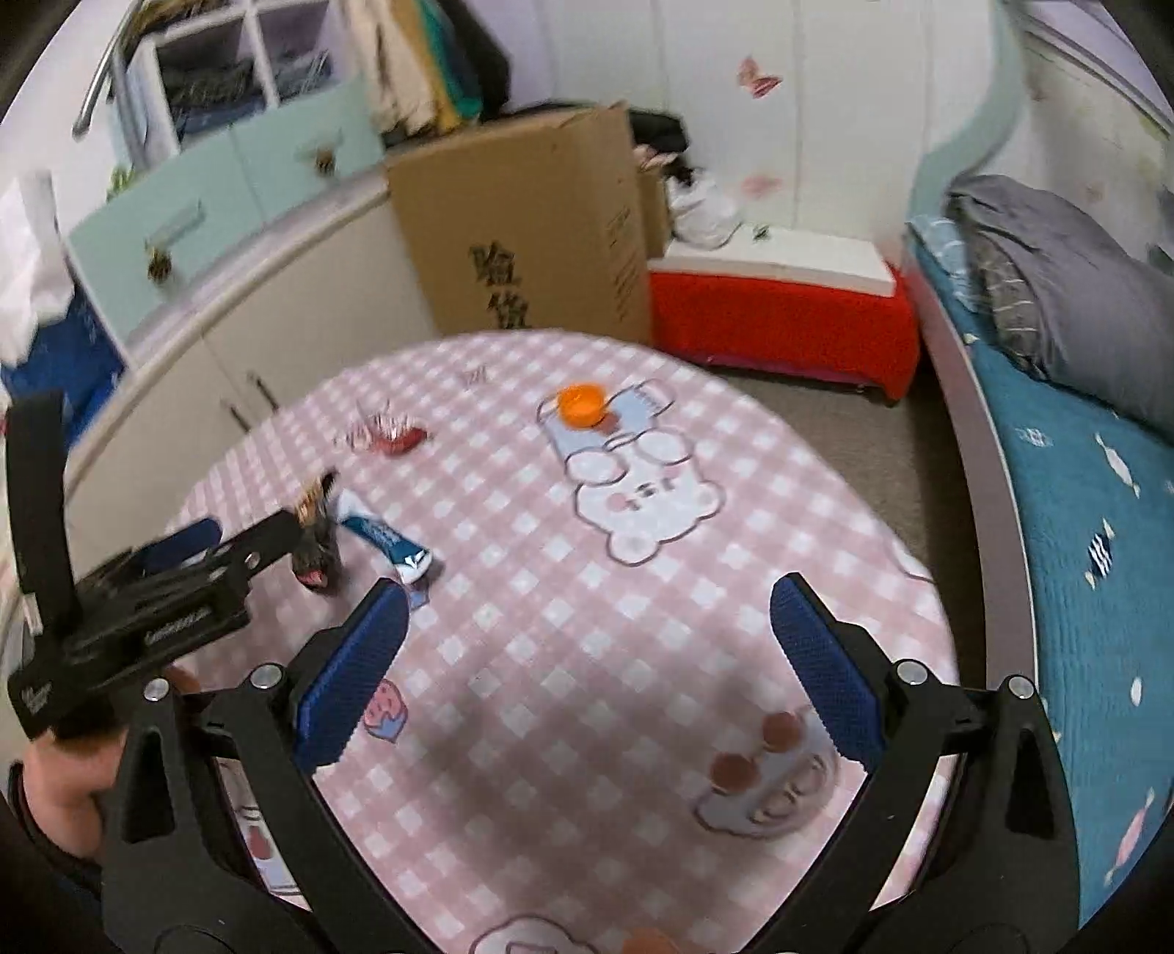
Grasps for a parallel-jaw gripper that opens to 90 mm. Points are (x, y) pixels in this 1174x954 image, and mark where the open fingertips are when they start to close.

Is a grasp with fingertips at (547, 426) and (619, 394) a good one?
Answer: Yes

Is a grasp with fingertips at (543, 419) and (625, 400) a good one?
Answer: Yes

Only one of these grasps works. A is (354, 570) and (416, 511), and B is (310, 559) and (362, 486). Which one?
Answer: A

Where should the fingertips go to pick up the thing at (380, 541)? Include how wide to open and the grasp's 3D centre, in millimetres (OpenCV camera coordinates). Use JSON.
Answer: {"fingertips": [[365, 564], [408, 519]], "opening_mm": 37, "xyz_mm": [-116, 51, 235]}

